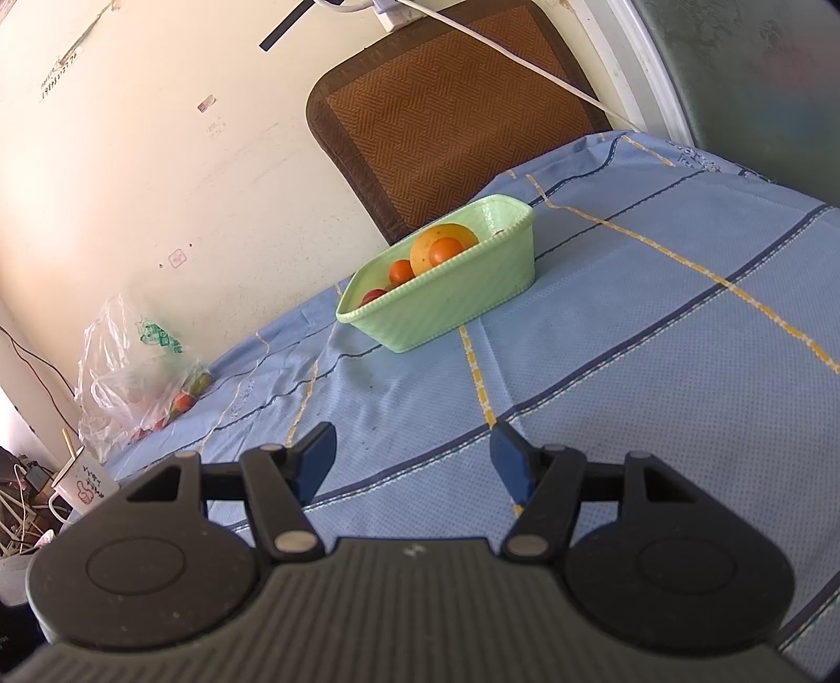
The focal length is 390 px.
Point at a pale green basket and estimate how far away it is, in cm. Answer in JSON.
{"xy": [457, 302], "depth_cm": 28.3}
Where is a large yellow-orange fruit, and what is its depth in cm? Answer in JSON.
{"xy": [422, 249], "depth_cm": 32.2}
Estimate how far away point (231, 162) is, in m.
0.506
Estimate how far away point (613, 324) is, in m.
0.200
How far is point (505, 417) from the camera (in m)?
0.193
